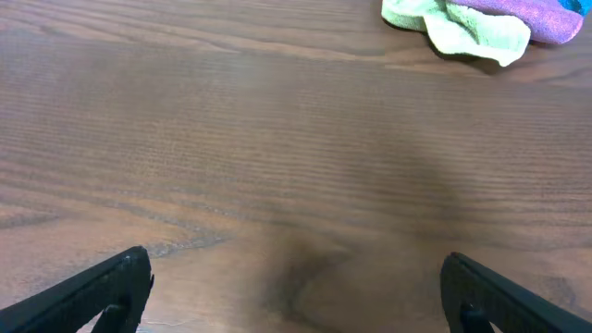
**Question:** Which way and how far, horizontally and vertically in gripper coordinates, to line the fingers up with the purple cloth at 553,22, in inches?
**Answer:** Right by 9.1 in / up by 3.0 in

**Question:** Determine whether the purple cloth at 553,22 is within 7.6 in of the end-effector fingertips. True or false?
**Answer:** False

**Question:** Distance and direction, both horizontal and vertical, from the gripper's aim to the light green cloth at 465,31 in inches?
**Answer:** Right by 6.3 in / up by 2.7 in

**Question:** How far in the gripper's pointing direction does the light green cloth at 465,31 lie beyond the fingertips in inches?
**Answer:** About 9.2 in

